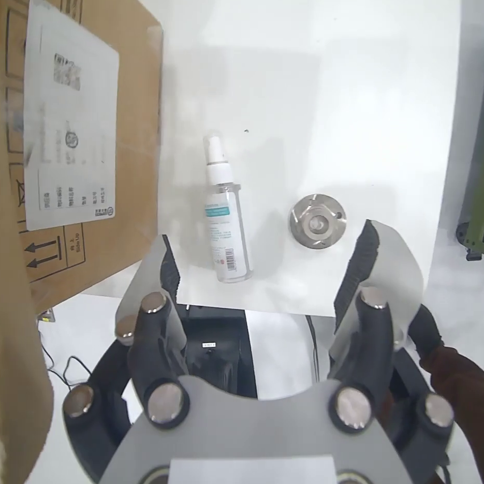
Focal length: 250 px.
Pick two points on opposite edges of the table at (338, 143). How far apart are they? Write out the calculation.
Real size ≈ 28.4 cm
Endpoints: (162, 143), (449, 143)
Size in pixels = 449 − 162 = 287 px
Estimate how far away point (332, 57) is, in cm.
21.9
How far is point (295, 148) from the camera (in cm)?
24.4
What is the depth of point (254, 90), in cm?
23.6
